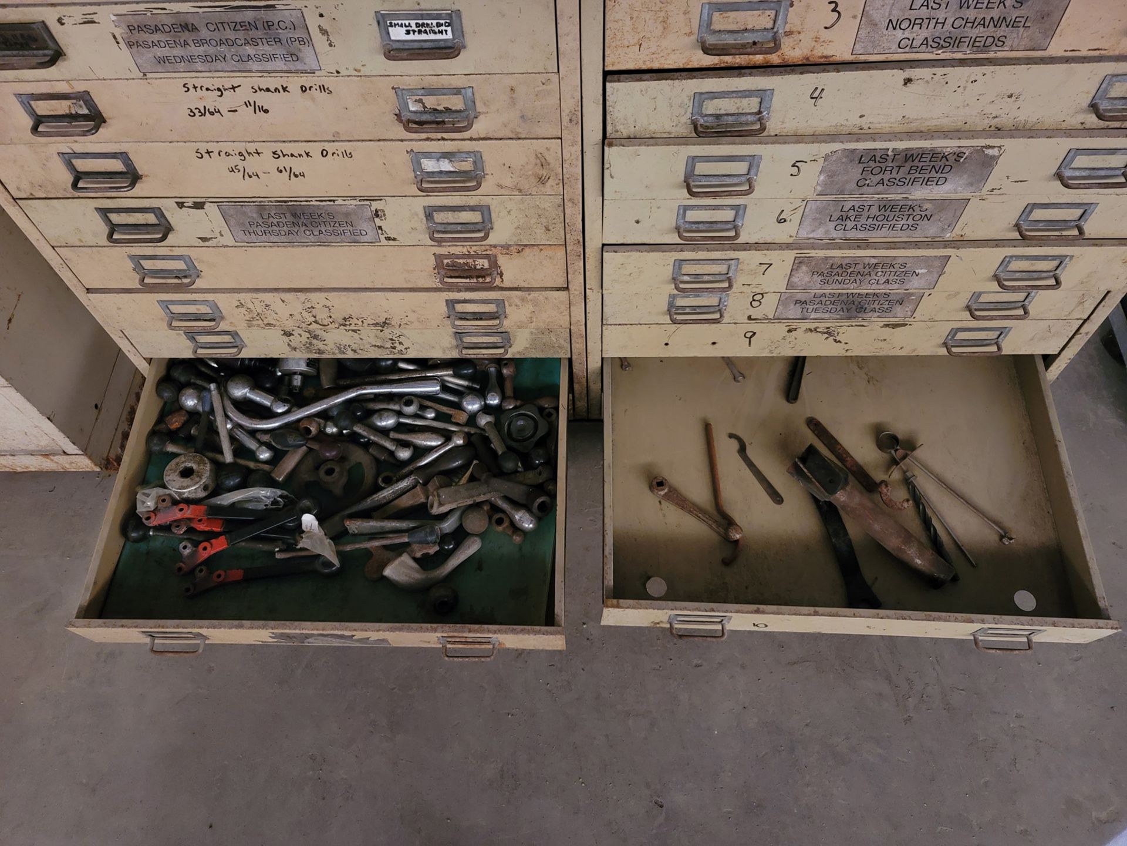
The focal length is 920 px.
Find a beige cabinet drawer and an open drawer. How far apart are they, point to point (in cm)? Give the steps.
Beige cabinet drawer: pixel (294, 222), depth ≈ 89.8 cm
Open drawer: pixel (792, 537), depth ≈ 105.1 cm
Difference across the image ≈ 61.7 cm
Depth difference = 105.1 - 89.8 = 15.3 cm
Distance = √(difference across the image² + depth difference²) = √(61.7² + 15.3²) = 63.6 cm
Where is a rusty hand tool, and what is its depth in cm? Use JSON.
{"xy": [868, 514], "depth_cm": 101.3}
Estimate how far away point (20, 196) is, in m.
0.868
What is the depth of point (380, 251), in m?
0.930
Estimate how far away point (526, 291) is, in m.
0.985
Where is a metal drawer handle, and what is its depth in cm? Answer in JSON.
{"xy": [421, 34], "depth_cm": 73.5}
